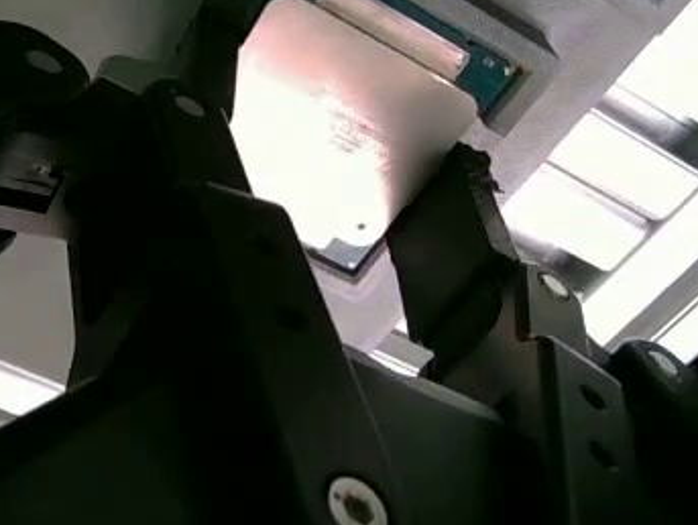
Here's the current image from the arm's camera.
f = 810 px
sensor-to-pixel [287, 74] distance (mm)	135
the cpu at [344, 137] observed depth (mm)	143
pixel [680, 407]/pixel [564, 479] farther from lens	pixel [680, 407]
